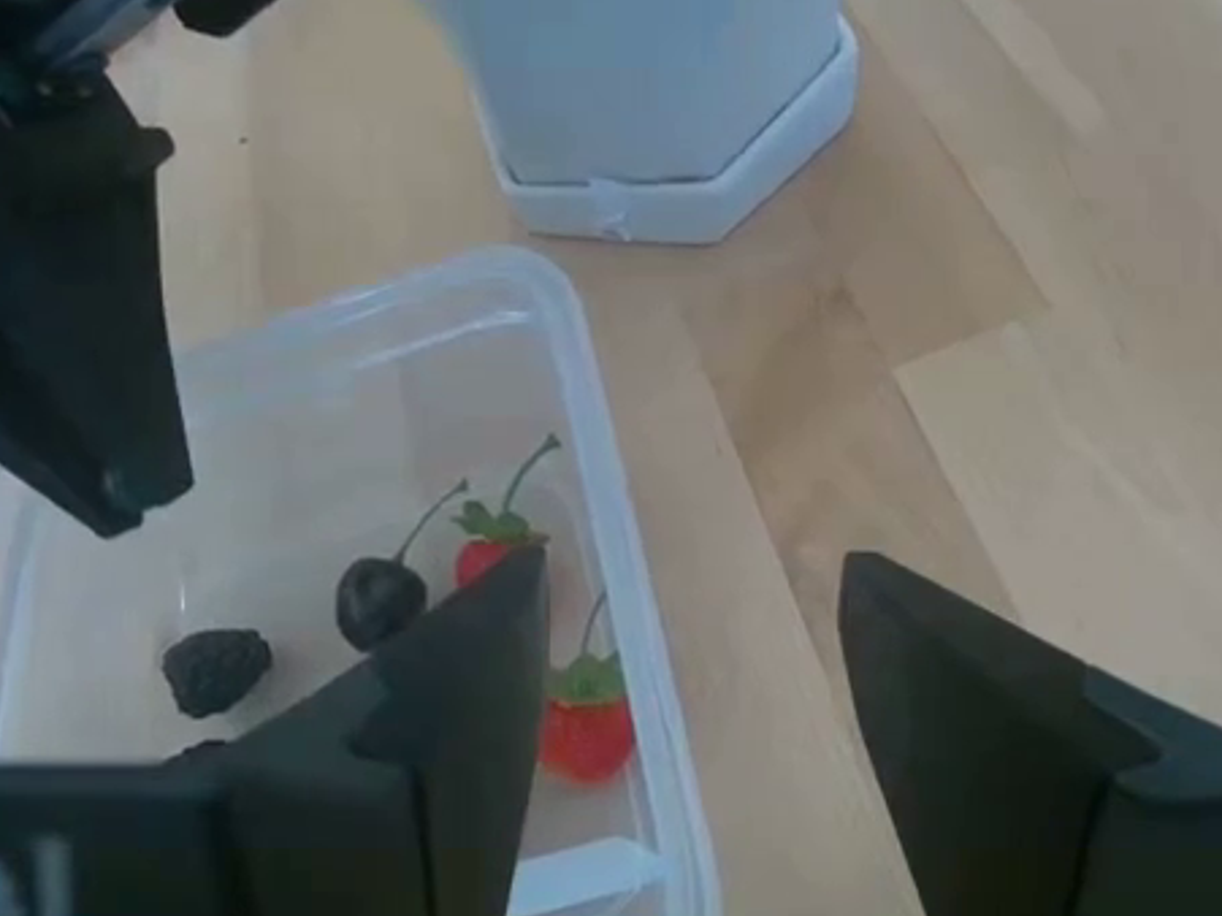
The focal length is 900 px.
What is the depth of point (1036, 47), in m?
0.277
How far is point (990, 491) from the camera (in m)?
0.220
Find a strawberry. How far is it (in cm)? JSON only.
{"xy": [589, 716], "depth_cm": 20.2}
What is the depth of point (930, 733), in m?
0.084
